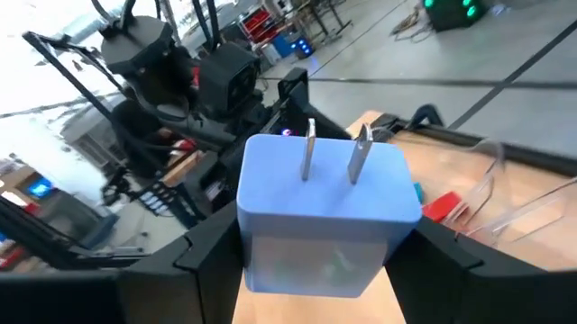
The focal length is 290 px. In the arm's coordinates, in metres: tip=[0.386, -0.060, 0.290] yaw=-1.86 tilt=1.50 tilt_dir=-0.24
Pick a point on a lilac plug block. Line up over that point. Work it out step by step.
Lilac plug block: pixel (326, 214)
Going straight down, the gripper lands: below the picture
Error right in the picture ≈ 0.010 m
Error up in the picture ≈ -0.029 m, ignoring height (the point only appears above the landing spot because of the viewpoint)
Picture right, in the arm's axes = (cos(yaw), sin(yaw)) = (cos(-1.86), sin(-1.86)) = (-0.285, -0.958)
Picture up, in the arm's axes = (-sin(yaw), cos(yaw)) = (0.958, -0.285)
Move = error right × picture right + error up × picture up = 0.010 × (-0.285, -0.958) + (-0.029) × (0.958, -0.285) = (-0.031, -0.001) m
Target = tip + move = (0.386, -0.060) + (-0.031, -0.001) = (0.355, -0.061) m
Distance to move = √((-0.031)² + (-0.001)²) = 0.031 m
Lined up already (within 0.02 m)? 0.031 ≥ 0.02, so no
